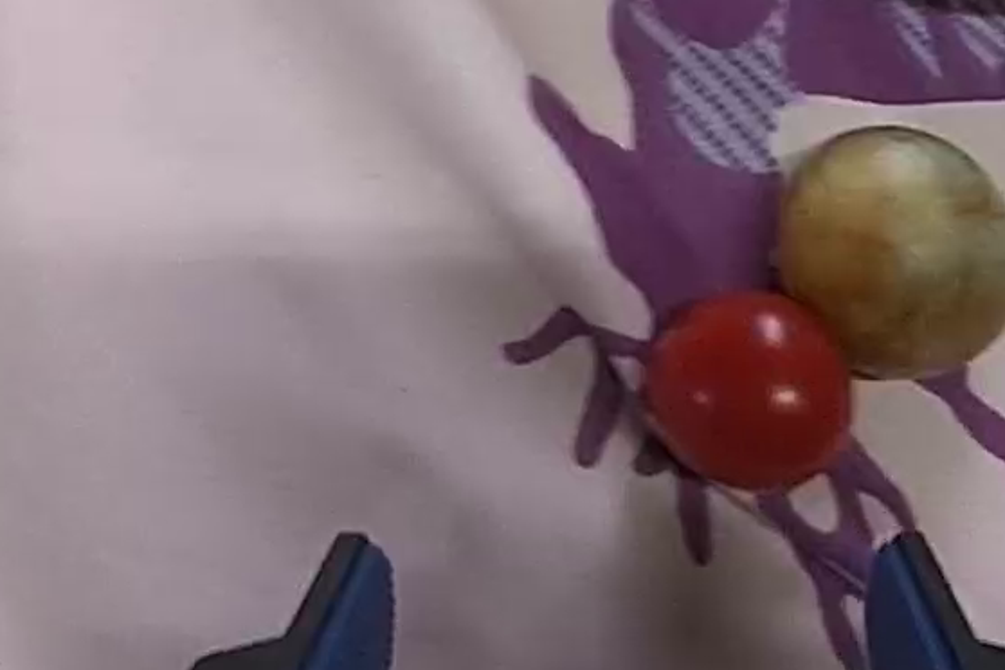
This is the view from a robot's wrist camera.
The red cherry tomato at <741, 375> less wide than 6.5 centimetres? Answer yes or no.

yes

